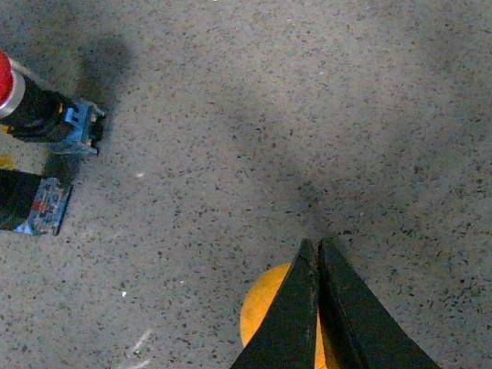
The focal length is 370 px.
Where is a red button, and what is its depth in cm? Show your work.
Location: (1, 82)
Endpoints: (4, 53), (4, 101)
Size in pixels = 101 - 53 = 48 px
Physical size ≈ 2.5 cm
Depth = focal length * physical size / size in pixels = 370 * 2.5 / 48 = 19.3 cm
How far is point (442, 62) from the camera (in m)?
0.219
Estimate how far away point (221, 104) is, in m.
0.239
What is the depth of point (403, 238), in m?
0.195
